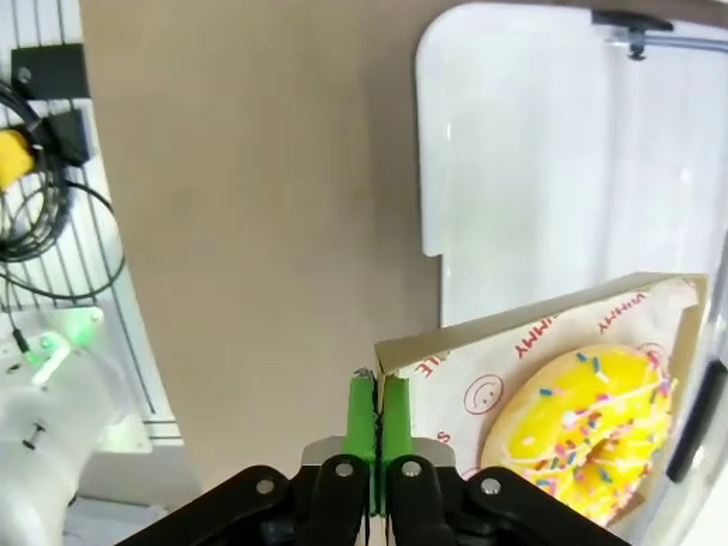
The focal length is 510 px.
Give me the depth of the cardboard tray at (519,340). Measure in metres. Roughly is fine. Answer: 0.17 m.
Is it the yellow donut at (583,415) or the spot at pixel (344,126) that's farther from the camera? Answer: The more distant is the spot at pixel (344,126).
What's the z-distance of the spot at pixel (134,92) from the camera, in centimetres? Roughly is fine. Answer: 33 cm.
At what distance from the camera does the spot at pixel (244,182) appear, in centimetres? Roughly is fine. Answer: Estimated at 37 cm.
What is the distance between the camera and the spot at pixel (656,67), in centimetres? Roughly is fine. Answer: Roughly 34 cm.
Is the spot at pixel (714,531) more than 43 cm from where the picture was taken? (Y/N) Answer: Y
